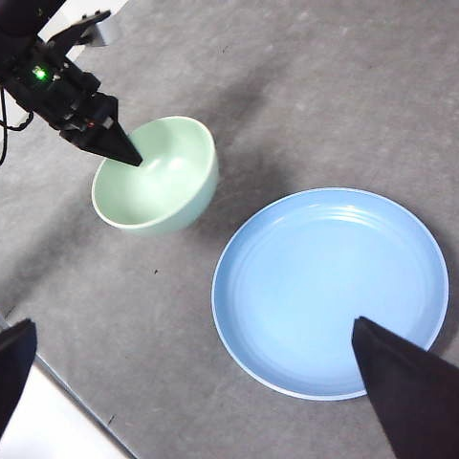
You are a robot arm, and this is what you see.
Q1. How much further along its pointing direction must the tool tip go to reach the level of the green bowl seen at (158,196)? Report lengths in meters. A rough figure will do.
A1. 0.34

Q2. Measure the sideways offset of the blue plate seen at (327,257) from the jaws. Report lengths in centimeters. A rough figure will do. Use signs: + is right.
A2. 13

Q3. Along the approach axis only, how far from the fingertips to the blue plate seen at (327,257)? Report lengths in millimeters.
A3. 264

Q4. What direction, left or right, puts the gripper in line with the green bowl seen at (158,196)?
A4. left

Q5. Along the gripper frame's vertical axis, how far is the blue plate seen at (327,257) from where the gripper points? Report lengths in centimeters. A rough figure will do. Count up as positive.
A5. -10

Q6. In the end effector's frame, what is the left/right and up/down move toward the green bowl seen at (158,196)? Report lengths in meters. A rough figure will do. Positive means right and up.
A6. [-0.04, -0.06]

